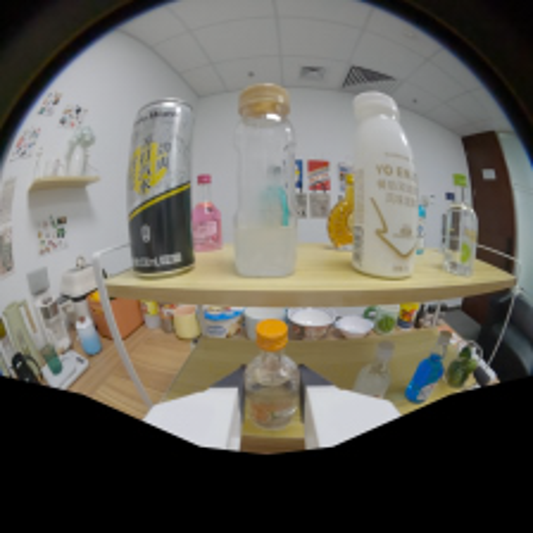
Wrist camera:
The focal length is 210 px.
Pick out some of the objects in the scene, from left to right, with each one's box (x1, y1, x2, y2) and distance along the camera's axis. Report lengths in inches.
1. orange box: [88, 297, 143, 338], 22.4 in
2. black and silver can: [128, 98, 195, 276], 4.7 in
3. beige cup: [174, 305, 200, 340], 22.9 in
4. pink bottle: [193, 174, 221, 252], 9.4 in
5. glass bottle with tan cap: [233, 83, 297, 278], 5.2 in
6. white bowl: [288, 307, 336, 340], 23.3 in
7. yellow glass bottle: [328, 174, 355, 250], 9.0 in
8. white bowl: [336, 316, 374, 338], 23.6 in
9. white bottle: [352, 93, 419, 278], 4.4 in
10. white bottle: [352, 340, 395, 397], 6.3 in

